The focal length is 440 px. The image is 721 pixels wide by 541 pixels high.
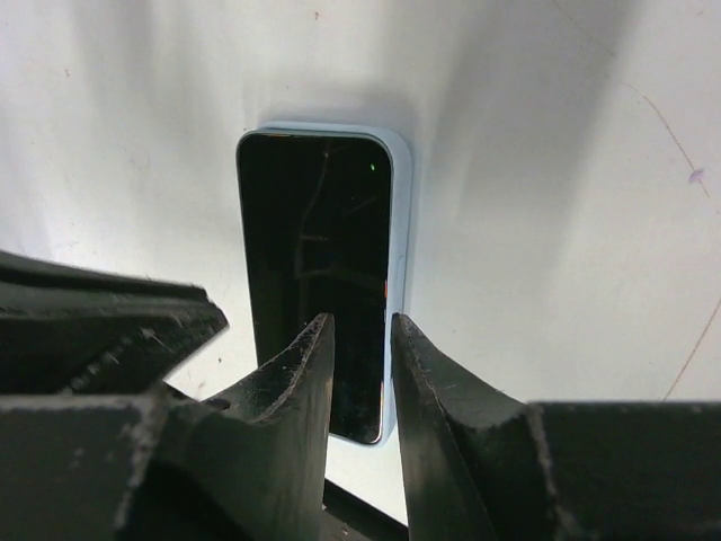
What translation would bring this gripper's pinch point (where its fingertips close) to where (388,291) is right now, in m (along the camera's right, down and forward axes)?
(0.012, -0.007, 0.035)

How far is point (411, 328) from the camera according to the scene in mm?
123

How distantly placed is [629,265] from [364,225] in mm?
95

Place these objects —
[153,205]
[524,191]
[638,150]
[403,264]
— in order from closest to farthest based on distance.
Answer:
[638,150], [524,191], [403,264], [153,205]

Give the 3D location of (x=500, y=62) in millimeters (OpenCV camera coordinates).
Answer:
(46, -68, 146)

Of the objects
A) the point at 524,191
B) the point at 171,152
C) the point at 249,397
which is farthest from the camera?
the point at 171,152

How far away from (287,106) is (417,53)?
2.47 inches

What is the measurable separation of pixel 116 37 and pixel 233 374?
7.80 inches

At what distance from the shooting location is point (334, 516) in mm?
262

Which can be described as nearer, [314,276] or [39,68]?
[314,276]

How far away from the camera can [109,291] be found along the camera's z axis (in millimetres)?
166

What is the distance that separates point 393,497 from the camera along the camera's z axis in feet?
0.778

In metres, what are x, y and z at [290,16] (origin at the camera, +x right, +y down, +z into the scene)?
(-0.029, -0.101, 0.179)

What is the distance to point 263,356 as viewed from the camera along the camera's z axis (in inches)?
9.32

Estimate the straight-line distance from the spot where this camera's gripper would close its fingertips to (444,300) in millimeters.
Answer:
50

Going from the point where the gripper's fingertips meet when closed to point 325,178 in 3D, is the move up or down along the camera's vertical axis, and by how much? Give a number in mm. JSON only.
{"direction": "up", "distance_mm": 52}

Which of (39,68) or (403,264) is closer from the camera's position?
(403,264)

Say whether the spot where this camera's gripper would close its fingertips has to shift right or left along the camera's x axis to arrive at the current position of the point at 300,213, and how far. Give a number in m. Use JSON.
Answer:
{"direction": "left", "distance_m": 0.025}

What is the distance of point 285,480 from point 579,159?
13.2cm

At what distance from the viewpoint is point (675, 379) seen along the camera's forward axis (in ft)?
0.488

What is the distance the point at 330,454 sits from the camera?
0.252m

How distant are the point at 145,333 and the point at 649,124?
181 millimetres

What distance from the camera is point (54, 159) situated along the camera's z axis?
29.9 cm

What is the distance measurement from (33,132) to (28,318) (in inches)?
9.34

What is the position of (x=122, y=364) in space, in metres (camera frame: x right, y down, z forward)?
(-0.086, 0.036, 0.159)

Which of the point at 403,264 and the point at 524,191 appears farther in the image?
the point at 403,264

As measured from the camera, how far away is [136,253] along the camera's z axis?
11.15 inches
